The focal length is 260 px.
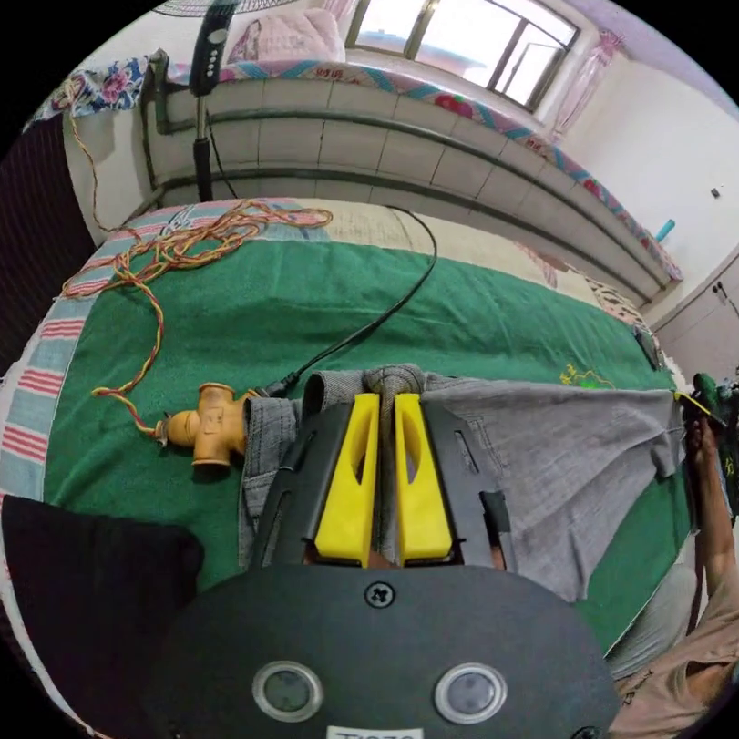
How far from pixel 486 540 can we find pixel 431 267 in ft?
1.31

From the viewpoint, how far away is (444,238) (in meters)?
0.50

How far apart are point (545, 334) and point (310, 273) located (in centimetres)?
40.0

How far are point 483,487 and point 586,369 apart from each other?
1.653ft

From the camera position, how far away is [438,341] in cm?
34.0

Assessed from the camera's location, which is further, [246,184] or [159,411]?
[246,184]

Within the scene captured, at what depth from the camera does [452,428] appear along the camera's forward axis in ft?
0.31

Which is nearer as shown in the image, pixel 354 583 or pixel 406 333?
pixel 354 583

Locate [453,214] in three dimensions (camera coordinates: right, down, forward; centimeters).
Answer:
(33.8, -65.9, 95.0)

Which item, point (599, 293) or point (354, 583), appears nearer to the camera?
point (354, 583)

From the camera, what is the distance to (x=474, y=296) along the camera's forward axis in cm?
38.7

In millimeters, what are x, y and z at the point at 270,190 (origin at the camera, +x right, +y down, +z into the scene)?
(-365, -655, 786)

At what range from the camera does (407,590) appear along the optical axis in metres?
0.04

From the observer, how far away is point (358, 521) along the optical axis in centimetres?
6.4

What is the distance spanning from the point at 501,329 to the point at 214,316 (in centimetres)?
40.3

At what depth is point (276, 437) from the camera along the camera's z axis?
0.19 m

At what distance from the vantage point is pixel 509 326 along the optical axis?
37.8 centimetres

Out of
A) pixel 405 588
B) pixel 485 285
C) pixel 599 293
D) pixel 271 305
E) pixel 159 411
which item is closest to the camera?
pixel 405 588

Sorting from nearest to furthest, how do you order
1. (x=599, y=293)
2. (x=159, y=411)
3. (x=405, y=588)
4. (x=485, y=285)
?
(x=405, y=588)
(x=159, y=411)
(x=485, y=285)
(x=599, y=293)

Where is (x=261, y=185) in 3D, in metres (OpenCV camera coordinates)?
(-0.391, -0.669, 0.762)

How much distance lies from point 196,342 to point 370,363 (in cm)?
20.8

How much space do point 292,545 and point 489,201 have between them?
1243 mm

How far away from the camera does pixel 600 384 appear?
1.263 ft
